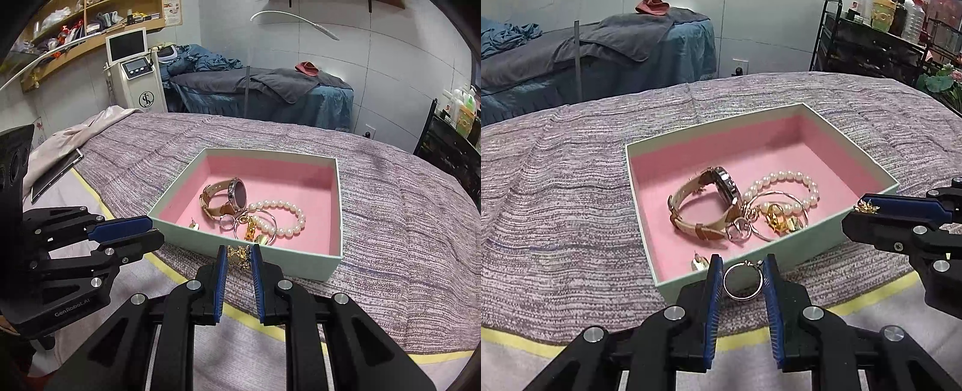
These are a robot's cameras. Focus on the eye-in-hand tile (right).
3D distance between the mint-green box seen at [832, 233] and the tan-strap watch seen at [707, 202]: 11.4 centimeters
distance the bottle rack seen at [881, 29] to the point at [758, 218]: 85.6 centimeters
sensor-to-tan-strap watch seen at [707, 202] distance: 24.4 centimeters
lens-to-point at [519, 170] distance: 25.8 centimeters
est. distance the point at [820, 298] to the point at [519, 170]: 34.5 centimeters
